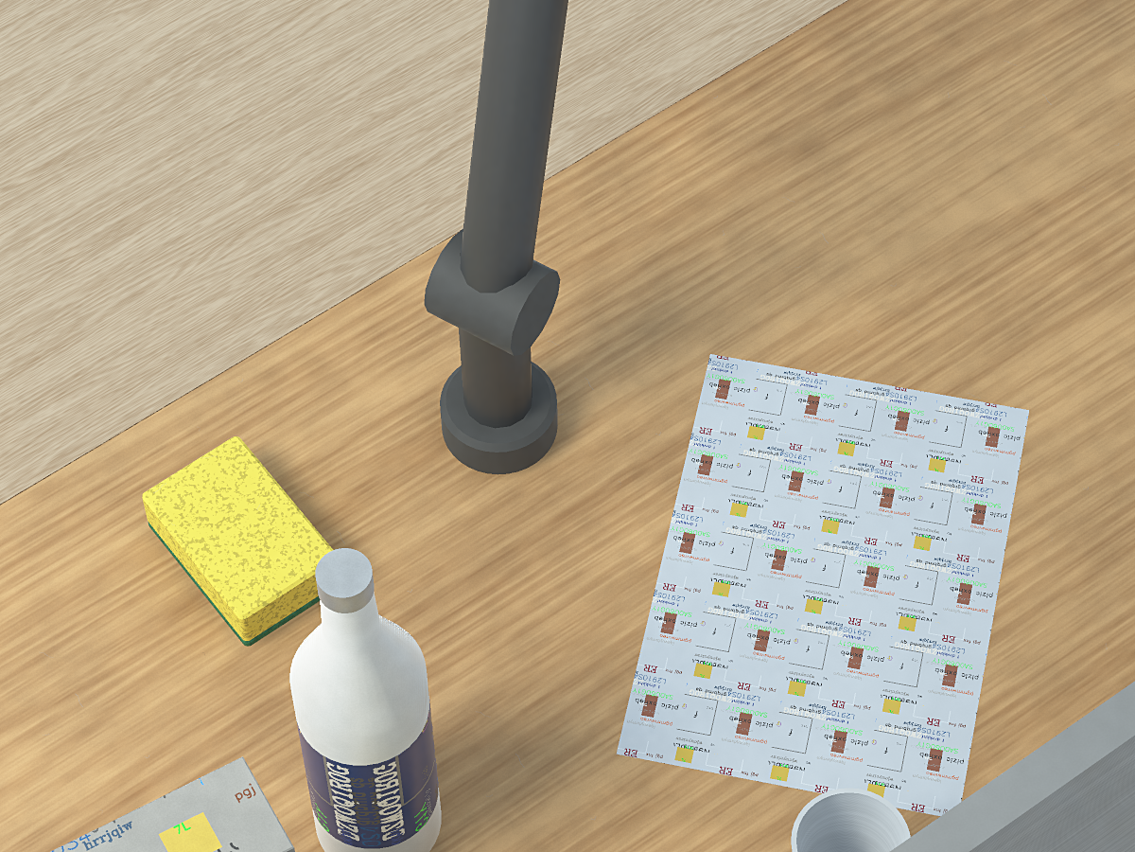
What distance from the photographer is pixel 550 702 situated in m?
2.056

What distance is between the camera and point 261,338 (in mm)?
3075

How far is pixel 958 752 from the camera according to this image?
2.034 metres

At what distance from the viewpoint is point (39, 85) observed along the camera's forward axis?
10.608 feet

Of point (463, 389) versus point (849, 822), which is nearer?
point (849, 822)

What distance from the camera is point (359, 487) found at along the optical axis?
2139 millimetres

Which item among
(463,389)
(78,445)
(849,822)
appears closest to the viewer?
(849,822)

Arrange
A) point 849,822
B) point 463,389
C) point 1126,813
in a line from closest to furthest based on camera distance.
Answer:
point 1126,813 < point 849,822 < point 463,389

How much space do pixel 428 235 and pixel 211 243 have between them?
0.204 metres

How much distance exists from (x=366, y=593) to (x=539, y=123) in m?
0.312

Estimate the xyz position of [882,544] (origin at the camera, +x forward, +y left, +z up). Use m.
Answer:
(2.112, -0.199, -0.075)

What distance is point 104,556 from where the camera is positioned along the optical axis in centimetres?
211.5

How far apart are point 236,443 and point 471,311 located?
20.1 cm

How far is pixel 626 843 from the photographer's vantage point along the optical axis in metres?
2.005

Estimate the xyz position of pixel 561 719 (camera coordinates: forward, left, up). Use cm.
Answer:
(205.0, 0.4, -18.0)

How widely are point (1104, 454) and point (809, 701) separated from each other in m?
0.263

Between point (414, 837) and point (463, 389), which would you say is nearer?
point (414, 837)

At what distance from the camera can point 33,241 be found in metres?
3.136

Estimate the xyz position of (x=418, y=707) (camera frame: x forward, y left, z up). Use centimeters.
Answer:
(185.3, 8.3, -15.6)

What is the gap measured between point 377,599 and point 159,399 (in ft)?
3.239

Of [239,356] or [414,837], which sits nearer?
[414,837]

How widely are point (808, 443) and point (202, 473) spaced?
388mm

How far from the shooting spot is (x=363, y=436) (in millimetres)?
2159
